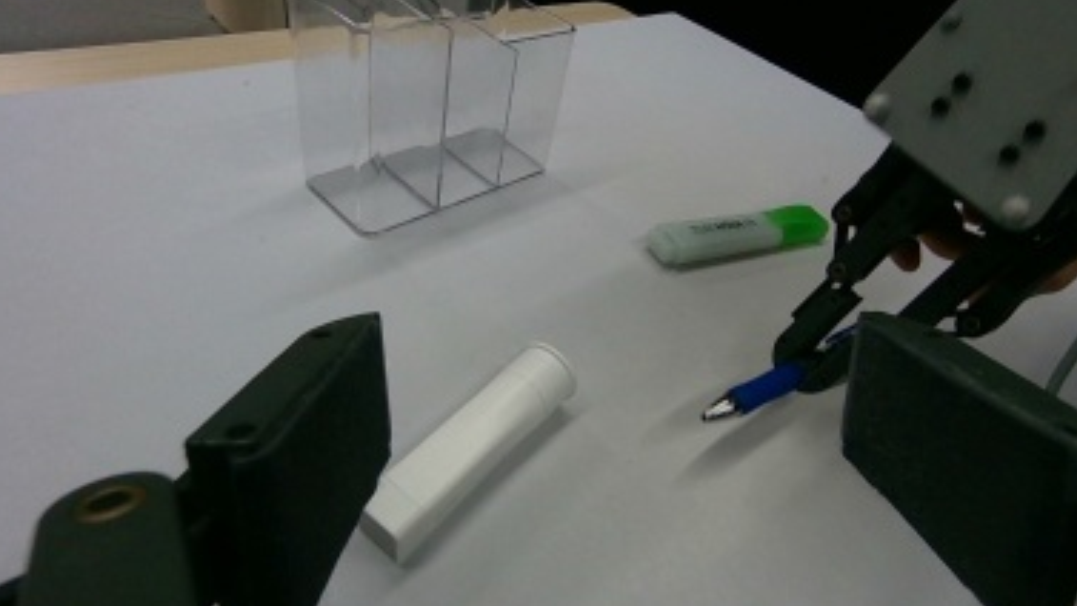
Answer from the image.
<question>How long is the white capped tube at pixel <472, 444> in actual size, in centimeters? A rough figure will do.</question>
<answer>9</answer>
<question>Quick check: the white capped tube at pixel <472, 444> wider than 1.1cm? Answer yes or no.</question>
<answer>yes</answer>
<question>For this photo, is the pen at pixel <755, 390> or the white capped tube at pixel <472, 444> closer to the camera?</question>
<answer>white capped tube</answer>
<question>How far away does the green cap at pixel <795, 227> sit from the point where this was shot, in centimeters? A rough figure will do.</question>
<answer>36</answer>
